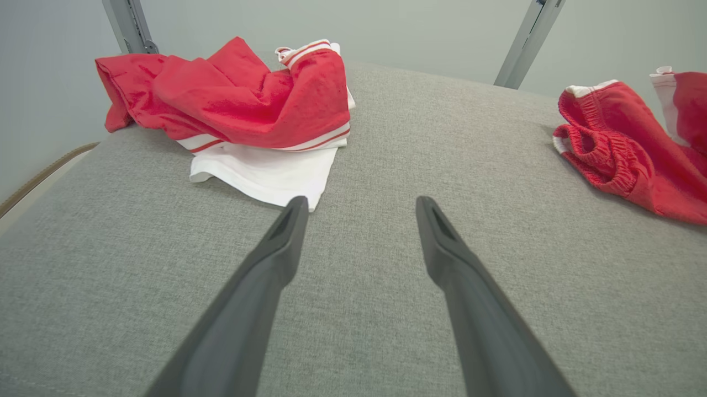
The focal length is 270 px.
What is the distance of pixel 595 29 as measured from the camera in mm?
626

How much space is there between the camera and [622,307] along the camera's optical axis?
18.4 cm

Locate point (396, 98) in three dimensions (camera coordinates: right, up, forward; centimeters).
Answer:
(5.5, 11.8, 34.5)

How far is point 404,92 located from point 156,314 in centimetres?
34.5

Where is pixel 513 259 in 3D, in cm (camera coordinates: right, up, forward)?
(12.0, -5.2, 19.9)

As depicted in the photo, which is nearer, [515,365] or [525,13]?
[515,365]

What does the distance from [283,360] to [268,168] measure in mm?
142

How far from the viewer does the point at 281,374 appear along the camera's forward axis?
5.83 inches

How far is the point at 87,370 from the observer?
0.457ft

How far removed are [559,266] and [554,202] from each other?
6.9cm

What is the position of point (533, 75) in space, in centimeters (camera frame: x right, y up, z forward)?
(48.7, 31.2, 71.7)

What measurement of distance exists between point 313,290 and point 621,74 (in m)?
0.974

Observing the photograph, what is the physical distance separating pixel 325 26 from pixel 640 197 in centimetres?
70.1

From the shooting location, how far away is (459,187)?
0.789 feet

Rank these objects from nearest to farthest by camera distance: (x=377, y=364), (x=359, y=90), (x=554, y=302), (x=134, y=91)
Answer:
(x=377, y=364)
(x=554, y=302)
(x=134, y=91)
(x=359, y=90)

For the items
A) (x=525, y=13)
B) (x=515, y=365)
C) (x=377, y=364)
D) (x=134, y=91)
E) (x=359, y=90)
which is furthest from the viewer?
(x=525, y=13)

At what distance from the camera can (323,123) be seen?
0.228 m

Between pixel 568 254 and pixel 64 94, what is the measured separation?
0.815 m

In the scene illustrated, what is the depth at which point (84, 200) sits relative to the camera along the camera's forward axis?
0.201 m

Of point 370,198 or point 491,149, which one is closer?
point 370,198

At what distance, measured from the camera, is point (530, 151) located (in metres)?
0.290

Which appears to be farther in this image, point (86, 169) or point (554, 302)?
point (86, 169)

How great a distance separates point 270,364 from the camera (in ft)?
0.492
